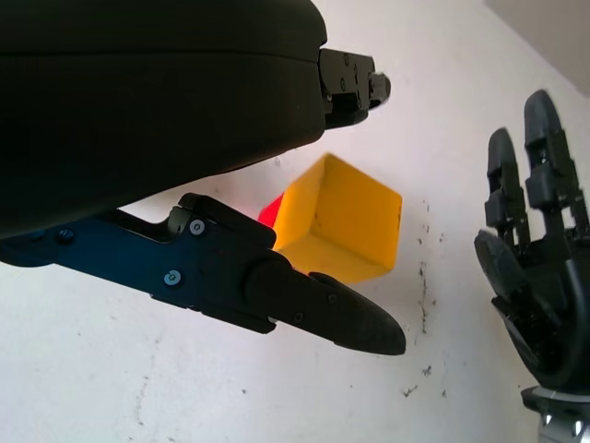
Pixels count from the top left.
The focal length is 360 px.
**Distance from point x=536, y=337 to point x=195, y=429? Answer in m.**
0.204

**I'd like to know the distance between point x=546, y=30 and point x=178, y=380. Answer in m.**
0.691

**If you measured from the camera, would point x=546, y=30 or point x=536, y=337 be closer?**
point x=536, y=337

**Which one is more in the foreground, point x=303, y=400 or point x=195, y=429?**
point x=195, y=429

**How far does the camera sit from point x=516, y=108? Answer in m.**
0.510

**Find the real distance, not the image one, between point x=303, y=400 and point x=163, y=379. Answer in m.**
0.094

